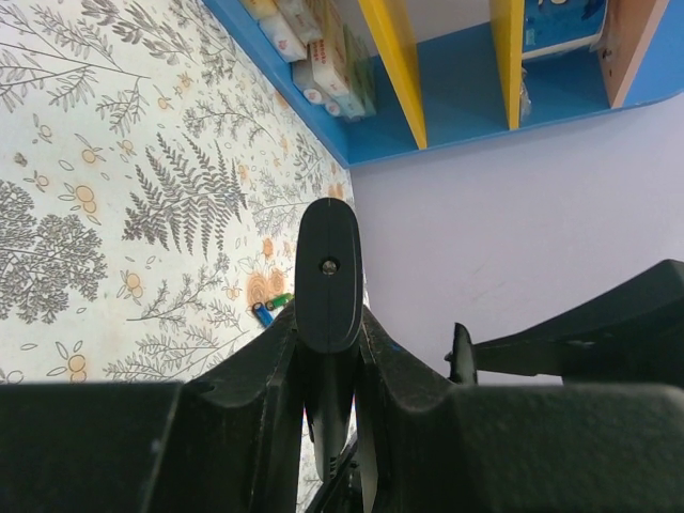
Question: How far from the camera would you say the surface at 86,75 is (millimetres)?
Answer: ~251 mm

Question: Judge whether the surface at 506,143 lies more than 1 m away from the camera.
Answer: Nope

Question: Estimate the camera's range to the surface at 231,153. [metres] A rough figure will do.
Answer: ~0.39 m

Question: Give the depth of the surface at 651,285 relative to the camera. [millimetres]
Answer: ~196 mm

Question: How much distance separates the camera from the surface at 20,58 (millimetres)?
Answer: ~216 mm

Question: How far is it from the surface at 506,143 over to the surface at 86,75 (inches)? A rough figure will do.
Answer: ~25 in

